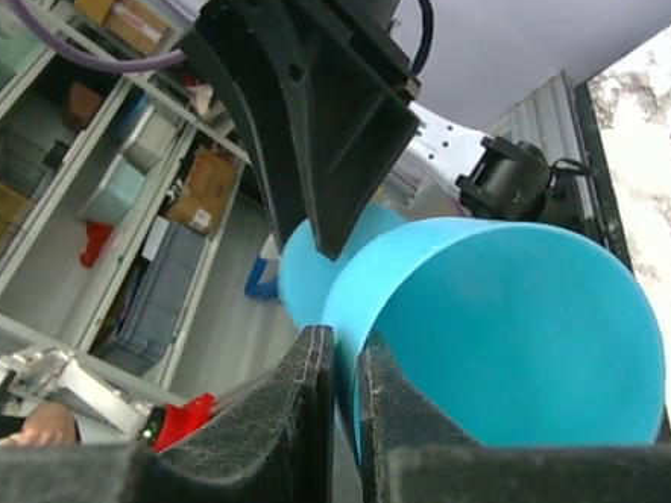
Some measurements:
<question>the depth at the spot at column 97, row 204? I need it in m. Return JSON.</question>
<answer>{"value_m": 2.58}</answer>
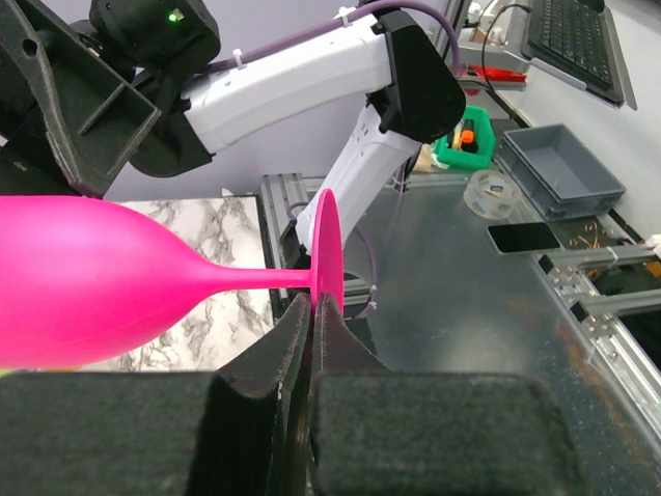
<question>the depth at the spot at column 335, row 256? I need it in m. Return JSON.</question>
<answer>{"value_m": 0.18}</answer>
